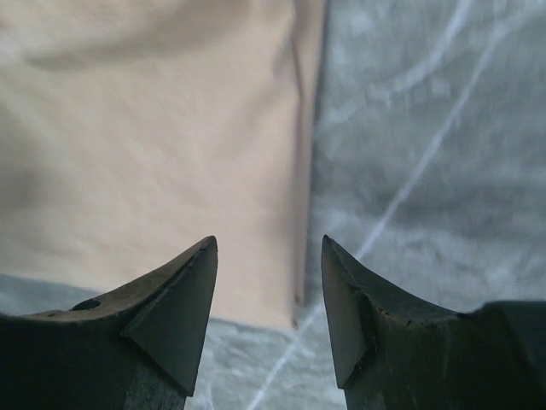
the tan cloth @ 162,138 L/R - Left
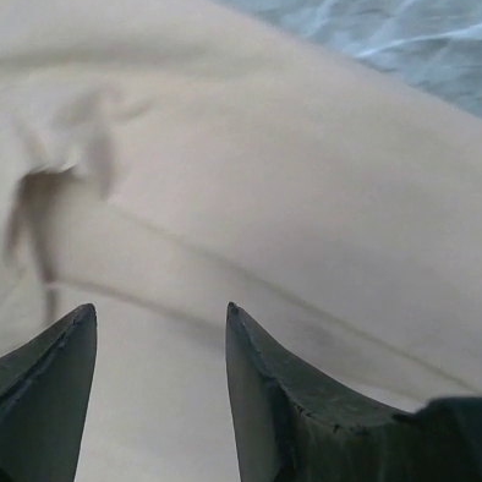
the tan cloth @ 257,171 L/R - Right
